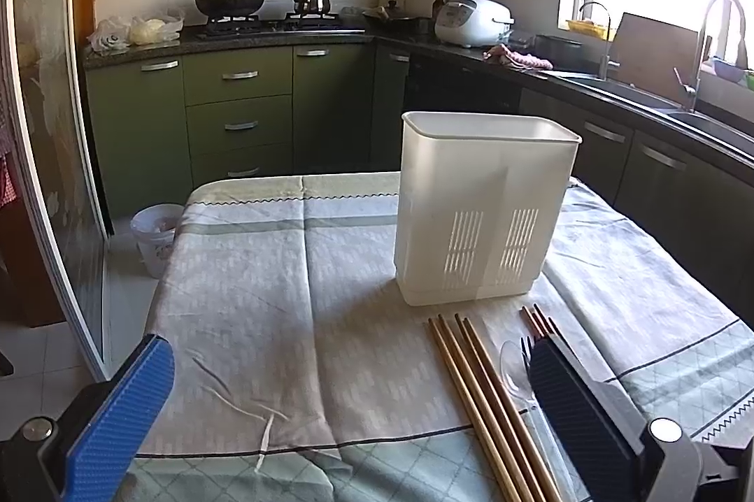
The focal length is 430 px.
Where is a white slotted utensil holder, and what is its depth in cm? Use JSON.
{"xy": [484, 210], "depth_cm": 32.6}
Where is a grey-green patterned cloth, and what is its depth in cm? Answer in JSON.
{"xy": [283, 308], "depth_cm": 36.3}
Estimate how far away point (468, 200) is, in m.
0.319
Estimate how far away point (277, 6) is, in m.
2.072
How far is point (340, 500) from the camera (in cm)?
21.2
